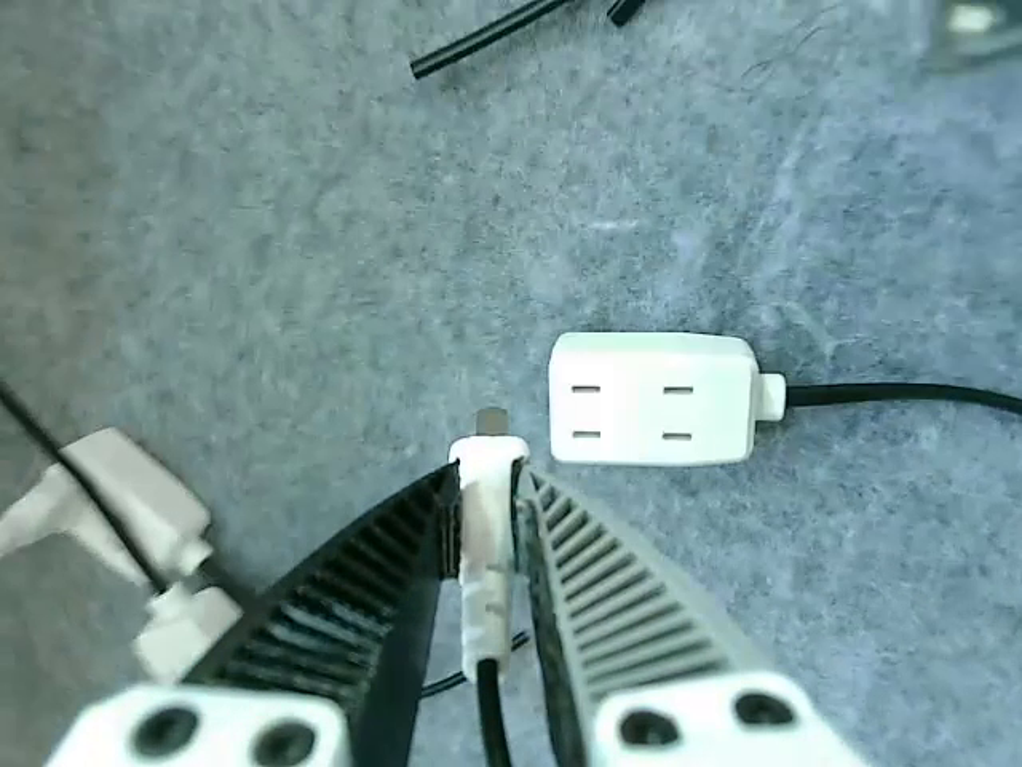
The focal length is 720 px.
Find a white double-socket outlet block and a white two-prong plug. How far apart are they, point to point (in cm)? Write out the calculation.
White double-socket outlet block: at (652, 400), depth ≈ 17.4 cm
White two-prong plug: at (484, 547), depth ≈ 13.2 cm
Difference in the image plane ≈ 4.7 cm
Depth difference = 17.4 − 13.2 = 4.2 cm
Distance = √(difference in the image plane² + depth difference²) = √(4.7² + 4.2²) = 6.3 cm
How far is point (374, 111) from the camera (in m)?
0.202
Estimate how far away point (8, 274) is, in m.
0.256
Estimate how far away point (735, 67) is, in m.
0.173
